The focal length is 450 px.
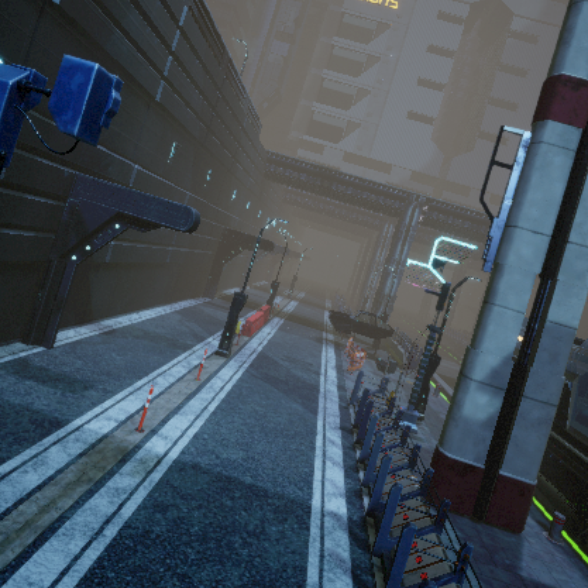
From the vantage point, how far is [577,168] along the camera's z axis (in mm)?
9741

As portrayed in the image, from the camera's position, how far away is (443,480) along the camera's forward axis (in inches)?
413

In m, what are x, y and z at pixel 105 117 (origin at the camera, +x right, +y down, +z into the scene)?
(-1.47, -1.38, 3.41)

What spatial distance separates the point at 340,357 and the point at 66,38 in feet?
61.4

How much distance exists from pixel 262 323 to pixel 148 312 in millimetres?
7269

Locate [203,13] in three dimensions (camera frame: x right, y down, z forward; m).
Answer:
(-3.75, -11.66, 17.65)

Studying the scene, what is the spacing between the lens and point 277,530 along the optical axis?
317 inches

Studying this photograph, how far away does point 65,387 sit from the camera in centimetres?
1094

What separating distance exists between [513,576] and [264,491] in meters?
4.88

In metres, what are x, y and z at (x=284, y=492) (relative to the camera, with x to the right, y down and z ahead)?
(-0.19, 3.83, 9.31)

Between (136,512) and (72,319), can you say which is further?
(72,319)

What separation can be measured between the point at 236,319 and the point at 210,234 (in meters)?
11.5

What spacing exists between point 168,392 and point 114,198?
5500 mm

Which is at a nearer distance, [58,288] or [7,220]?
[7,220]

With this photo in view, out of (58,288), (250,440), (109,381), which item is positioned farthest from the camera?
(58,288)

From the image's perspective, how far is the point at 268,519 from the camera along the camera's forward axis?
8.29 m

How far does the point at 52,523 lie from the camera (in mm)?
6677

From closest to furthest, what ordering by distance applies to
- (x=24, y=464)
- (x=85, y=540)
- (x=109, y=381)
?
1. (x=85, y=540)
2. (x=24, y=464)
3. (x=109, y=381)

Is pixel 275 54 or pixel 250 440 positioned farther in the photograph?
pixel 275 54

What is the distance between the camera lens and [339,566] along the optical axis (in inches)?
301

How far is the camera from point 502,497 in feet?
34.1

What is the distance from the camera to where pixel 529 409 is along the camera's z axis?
404 inches

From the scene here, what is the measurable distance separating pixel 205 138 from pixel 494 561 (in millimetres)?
19469
